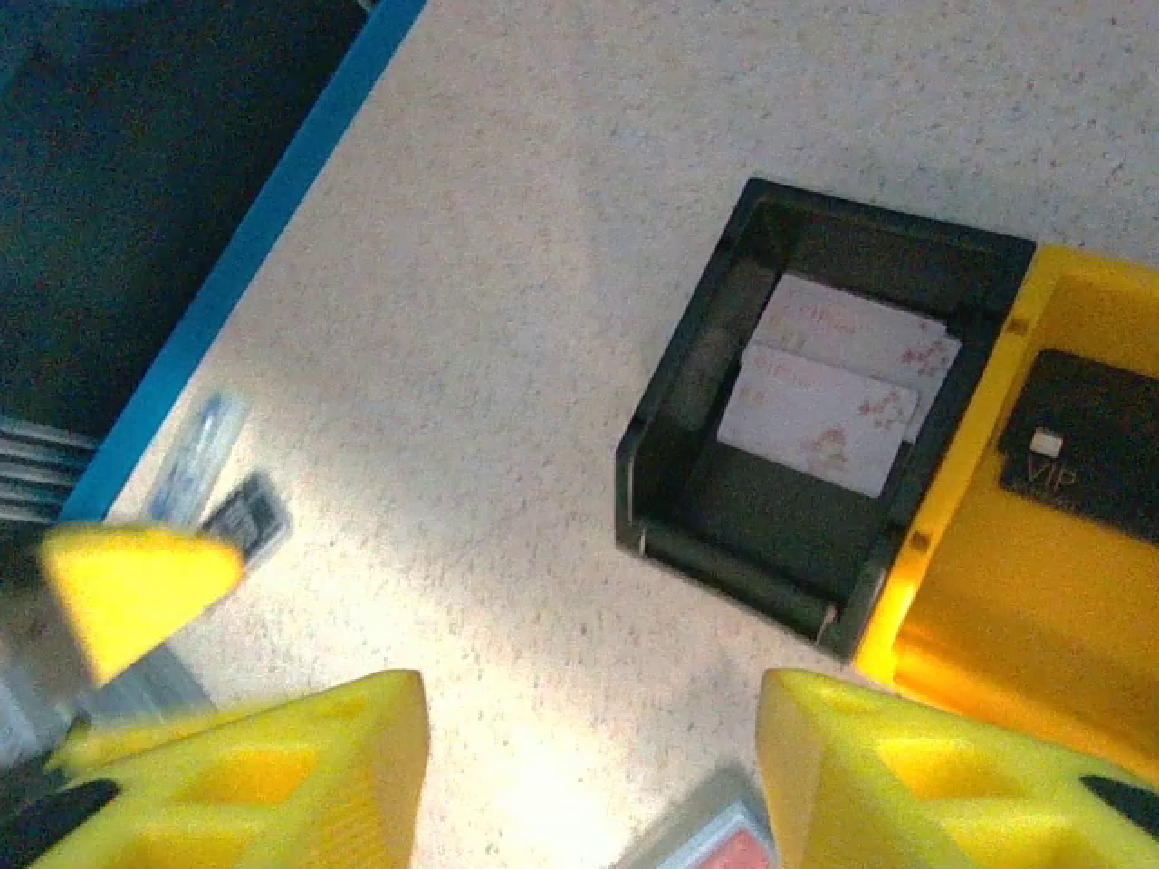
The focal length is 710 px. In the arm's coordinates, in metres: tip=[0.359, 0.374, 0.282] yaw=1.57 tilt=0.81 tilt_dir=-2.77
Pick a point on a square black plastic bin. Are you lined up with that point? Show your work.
Square black plastic bin: at (672, 428)
Going straight down, the gripper lands at: (794, 661)
Error right in the picture ~ -0.041 m
Error up in the picture ~ 0.105 m
Picture right, in the arm's axes = (cos(yaw), sin(yaw)) = (cos(1.57), sin(1.57)) = (0.001, 1.000)
Picture up, in the arm's axes = (-sin(yaw), cos(yaw)) = (-1.000, 0.001)
Move = error right * picture right + error up * picture up = -0.041 * (0.001, 1.000) + 0.105 * (-1.000, 0.001) = (-0.105, -0.041) m
Goal = tip + move = (0.359, 0.374) + (-0.105, -0.041) = (0.254, 0.333) m
Length of the move = sqrt((-0.105)**2 + (-0.041)**2) = 0.113 m
Lined up (within 0.02 m)? 0.113 >= 0.02, so no
